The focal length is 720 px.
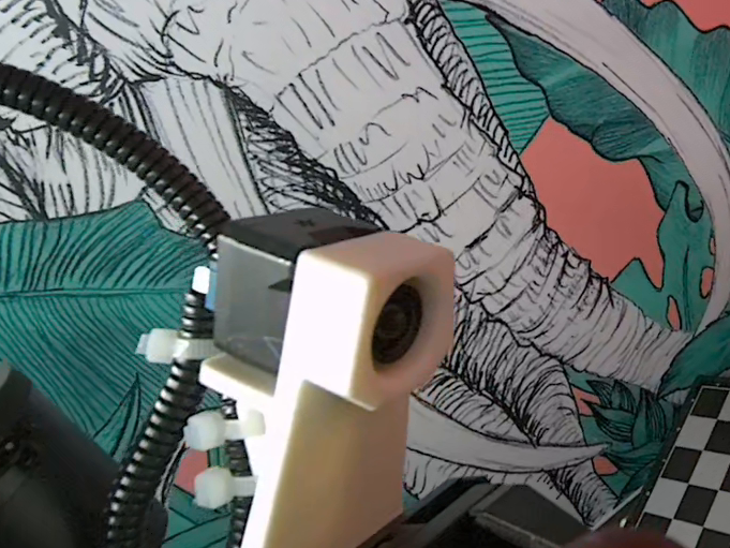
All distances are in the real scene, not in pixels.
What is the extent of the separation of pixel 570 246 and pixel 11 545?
47.8cm

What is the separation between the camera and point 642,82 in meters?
0.556

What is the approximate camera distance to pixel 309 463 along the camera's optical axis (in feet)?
0.574

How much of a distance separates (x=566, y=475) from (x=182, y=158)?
0.429m

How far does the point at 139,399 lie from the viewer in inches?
25.60

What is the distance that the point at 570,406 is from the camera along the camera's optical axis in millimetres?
671

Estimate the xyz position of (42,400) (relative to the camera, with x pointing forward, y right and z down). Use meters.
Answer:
(0.222, -0.074, 0.028)

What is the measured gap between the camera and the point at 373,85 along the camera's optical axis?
555mm

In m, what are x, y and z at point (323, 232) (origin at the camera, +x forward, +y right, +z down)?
(0.176, -0.007, -0.009)

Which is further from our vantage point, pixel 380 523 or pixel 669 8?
pixel 669 8

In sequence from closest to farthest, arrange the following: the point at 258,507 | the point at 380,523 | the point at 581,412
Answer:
the point at 258,507, the point at 380,523, the point at 581,412

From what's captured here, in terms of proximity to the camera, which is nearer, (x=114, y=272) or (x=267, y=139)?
(x=267, y=139)

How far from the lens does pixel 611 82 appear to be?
555 millimetres

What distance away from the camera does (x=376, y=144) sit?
572mm

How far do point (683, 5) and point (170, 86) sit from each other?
385 mm

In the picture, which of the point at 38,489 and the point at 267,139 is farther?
the point at 267,139

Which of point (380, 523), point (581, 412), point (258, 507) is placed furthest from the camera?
point (581, 412)

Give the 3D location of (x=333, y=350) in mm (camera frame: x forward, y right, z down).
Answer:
(161, -4, 14)

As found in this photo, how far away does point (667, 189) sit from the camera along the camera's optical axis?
1.940 feet

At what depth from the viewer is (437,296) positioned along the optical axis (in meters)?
0.172

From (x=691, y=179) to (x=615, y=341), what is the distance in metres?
0.159

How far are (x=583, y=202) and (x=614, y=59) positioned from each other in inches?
4.57

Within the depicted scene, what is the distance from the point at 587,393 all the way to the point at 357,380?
21.81 inches
